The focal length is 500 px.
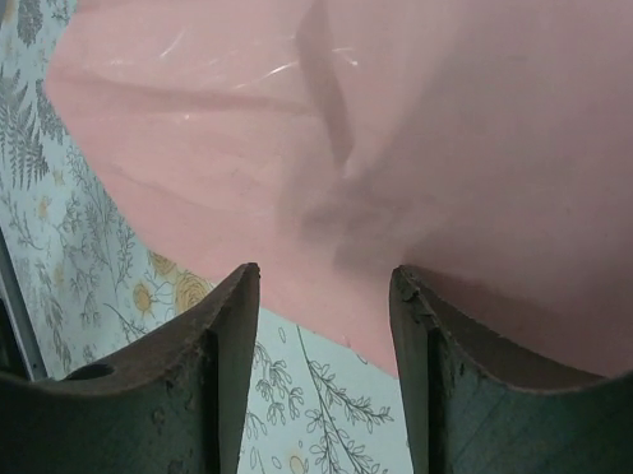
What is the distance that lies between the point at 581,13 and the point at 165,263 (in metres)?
0.24

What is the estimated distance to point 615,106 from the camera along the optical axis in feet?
0.38

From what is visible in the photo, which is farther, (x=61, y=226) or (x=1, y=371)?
(x=1, y=371)

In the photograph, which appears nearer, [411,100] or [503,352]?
[503,352]

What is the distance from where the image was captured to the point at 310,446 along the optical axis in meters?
0.22

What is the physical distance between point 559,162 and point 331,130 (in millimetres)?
71

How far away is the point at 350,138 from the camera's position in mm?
162

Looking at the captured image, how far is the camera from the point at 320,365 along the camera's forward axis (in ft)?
0.68

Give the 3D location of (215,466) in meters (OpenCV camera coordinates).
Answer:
(-0.019, 0.042, 0.094)

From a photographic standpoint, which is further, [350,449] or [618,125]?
[350,449]

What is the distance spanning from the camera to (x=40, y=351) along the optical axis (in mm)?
442

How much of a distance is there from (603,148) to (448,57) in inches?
1.85

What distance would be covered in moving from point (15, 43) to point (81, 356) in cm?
27.0

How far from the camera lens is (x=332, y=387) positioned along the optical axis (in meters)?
0.20

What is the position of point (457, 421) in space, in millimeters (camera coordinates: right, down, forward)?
(22, 28, 76)

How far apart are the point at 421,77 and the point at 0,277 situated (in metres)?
0.50

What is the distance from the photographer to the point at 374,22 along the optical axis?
14.8cm

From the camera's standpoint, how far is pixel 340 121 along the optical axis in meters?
0.16

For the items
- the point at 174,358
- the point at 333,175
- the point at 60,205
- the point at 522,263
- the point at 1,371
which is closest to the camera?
the point at 174,358

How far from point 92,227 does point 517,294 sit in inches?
11.71

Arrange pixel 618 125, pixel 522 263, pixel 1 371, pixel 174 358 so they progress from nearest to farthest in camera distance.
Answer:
1. pixel 174 358
2. pixel 618 125
3. pixel 522 263
4. pixel 1 371

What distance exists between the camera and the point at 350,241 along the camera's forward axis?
0.17 metres

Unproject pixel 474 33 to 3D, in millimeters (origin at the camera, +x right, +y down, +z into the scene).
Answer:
(42, -55, 131)
